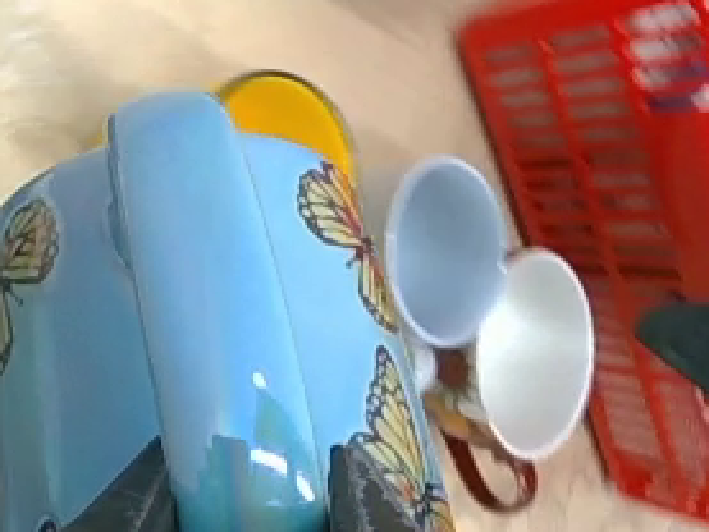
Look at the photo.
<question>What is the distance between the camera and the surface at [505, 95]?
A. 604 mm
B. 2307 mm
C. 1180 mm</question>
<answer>A. 604 mm</answer>
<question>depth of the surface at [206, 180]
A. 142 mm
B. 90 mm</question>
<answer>A. 142 mm</answer>
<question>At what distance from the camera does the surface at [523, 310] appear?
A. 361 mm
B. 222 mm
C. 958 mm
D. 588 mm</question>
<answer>D. 588 mm</answer>
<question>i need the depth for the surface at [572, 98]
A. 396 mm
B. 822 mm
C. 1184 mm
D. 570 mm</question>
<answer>D. 570 mm</answer>
